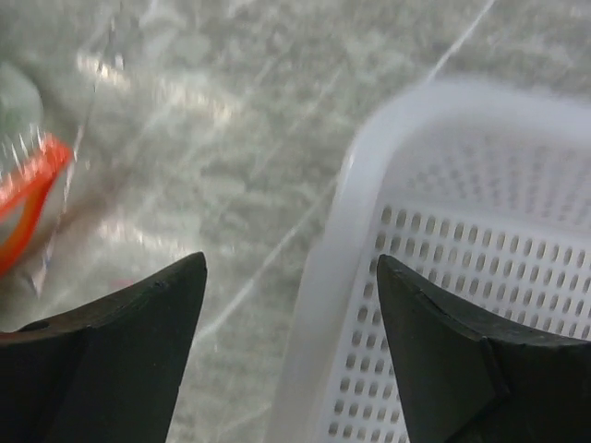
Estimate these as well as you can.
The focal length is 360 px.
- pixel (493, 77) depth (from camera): 22.1 centimetres
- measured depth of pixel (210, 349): 22.8 centimetres
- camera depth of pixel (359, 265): 22.1 centimetres
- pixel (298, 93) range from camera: 21.4 centimetres
